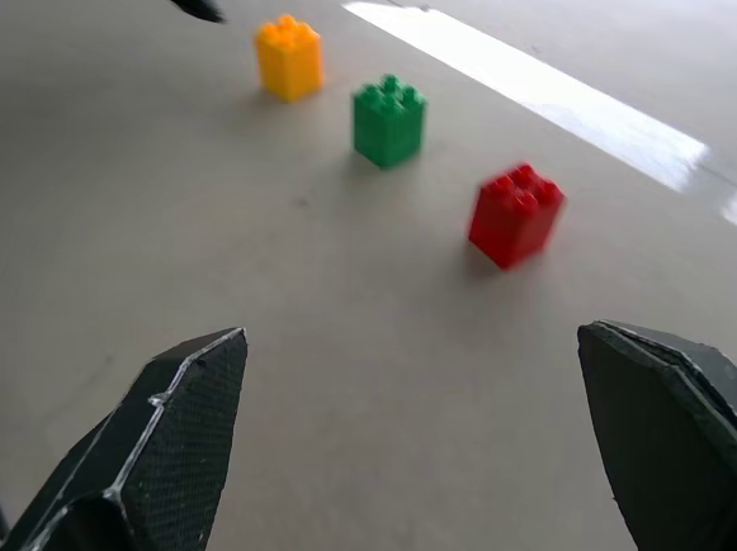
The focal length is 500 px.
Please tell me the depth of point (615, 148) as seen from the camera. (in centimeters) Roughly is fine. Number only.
31

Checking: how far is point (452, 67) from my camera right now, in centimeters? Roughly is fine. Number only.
37

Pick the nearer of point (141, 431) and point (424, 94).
point (141, 431)

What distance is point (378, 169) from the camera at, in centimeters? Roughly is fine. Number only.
29

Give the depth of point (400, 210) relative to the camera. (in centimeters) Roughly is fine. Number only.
27

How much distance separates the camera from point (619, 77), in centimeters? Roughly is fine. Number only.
36

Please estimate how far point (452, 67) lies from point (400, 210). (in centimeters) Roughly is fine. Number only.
16

